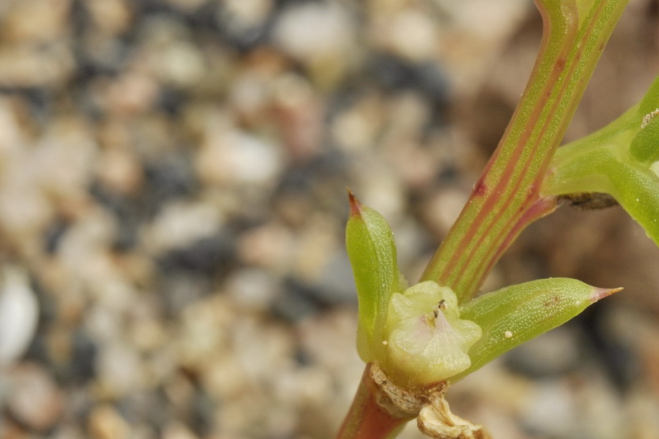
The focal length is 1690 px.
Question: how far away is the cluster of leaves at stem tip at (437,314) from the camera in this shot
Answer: 79 mm

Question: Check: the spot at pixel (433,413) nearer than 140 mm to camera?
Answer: Yes

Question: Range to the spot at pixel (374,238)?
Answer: 79 mm

